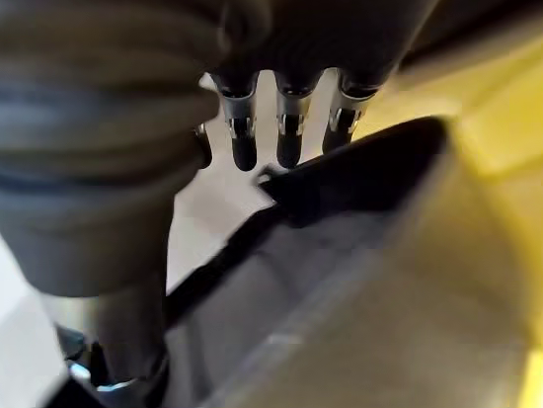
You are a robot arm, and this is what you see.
Query: distance the spot at column 153, row 190 and the spot at column 404, row 33
A) 2.7 inches B) 7.9 inches C) 3.9 inches D) 5.6 inches
Result: A
Query: What's the as-the-crow-flies distance from the spot at column 352, row 11 to the spot at column 59, row 98?
A) 5.1 inches B) 11.0 inches C) 1.1 inches D) 2.3 inches
Result: D
Query: Depth to the spot at column 421, row 21, please.
A) 10.2 inches B) 6.8 inches C) 3.0 inches D) 4.5 inches
Result: C
Query: distance from camera to the spot at column 263, row 285?
A) 15.9 inches B) 7.5 inches
Result: B
Query: Would you say the spot at column 404, row 33 lies more than 1.6 inches from where the camera is?
A) No B) Yes
Result: B
Query: Using depth, how far is the spot at column 263, row 285 from the spot at column 421, row 21?
A) 6.0 inches B) 11.1 inches
Result: A
